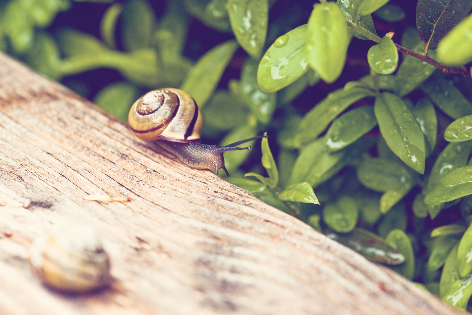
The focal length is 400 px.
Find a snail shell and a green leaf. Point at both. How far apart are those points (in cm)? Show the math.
Snail shell: at (71, 260), depth ≈ 8.6 cm
Green leaf: at (324, 115), depth ≈ 13.4 cm
Gap in the image plane ≈ 7.5 cm
Depth gap = 13.4 - 8.6 = 4.8 cm
Distance = √(gap in the image plane² + depth gap²) = √(7.5² + 4.8²) = 8.9 cm
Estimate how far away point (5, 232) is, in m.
0.098
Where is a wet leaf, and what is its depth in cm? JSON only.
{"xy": [400, 131], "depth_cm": 11.8}
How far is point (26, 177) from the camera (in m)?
0.116
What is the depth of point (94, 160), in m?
0.123
